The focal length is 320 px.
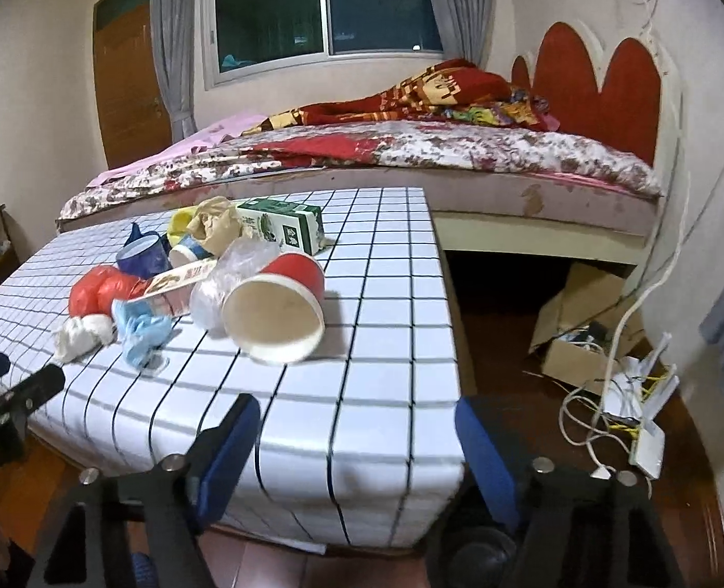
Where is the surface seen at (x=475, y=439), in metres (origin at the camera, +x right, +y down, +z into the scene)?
(0.035, 0.044, 0.087)

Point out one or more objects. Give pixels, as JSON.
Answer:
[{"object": "black bin", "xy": [472, 563]}]

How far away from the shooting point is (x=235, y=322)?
0.218m

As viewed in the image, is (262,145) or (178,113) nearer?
(262,145)

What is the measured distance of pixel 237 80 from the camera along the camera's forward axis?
5.741 feet

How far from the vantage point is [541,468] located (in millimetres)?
63

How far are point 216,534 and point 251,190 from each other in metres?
0.736

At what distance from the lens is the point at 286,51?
167.3cm

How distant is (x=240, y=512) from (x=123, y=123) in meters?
2.896

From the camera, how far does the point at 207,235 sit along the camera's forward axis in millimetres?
298

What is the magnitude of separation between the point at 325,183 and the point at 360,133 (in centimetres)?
22.1

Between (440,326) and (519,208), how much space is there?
55.2 centimetres

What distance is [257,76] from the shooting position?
5.674ft

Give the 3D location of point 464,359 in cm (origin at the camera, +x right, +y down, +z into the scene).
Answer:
(7.7, 4.8, 22.7)

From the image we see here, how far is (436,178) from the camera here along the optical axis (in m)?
0.637

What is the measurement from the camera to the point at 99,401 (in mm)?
197

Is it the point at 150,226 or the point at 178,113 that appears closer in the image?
the point at 150,226

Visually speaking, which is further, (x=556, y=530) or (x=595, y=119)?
(x=595, y=119)
